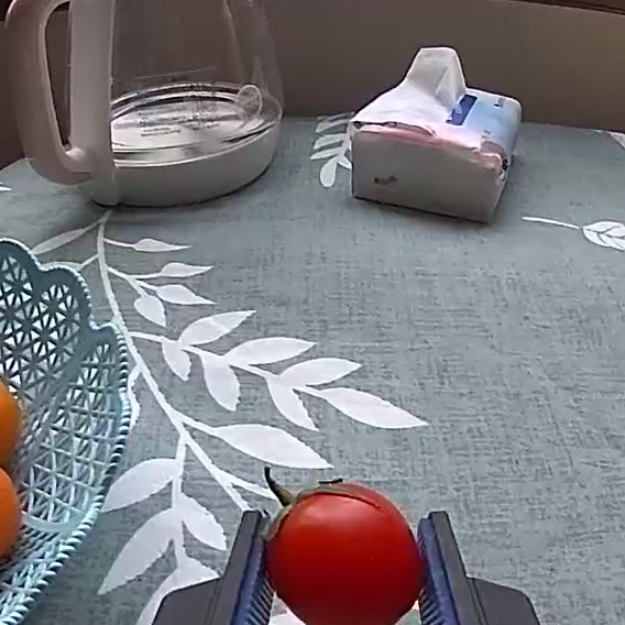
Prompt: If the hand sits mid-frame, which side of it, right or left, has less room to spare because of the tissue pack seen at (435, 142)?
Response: right

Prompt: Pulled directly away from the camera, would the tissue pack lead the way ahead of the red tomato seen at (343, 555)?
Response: yes

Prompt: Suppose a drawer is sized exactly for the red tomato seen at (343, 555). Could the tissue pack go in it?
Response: no

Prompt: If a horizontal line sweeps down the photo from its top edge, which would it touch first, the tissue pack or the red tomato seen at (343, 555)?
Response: the tissue pack

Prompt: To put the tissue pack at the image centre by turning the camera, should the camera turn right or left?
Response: right

